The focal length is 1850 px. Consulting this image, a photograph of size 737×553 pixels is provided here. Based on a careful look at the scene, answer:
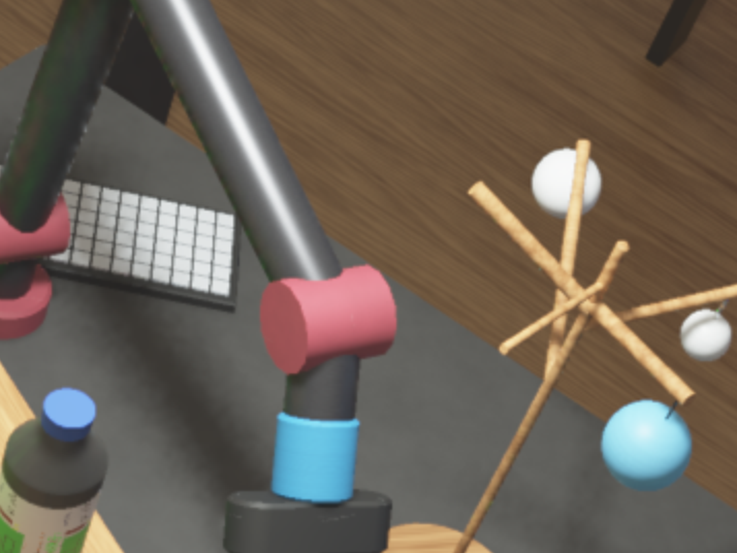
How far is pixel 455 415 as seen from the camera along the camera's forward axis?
1796 millimetres

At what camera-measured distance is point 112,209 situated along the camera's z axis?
6.026 feet

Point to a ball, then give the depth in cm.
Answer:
(560, 184), 149.9 cm

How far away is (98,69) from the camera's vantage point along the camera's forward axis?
4.804ft

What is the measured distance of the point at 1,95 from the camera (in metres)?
1.933

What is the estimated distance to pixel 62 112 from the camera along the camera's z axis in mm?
1501
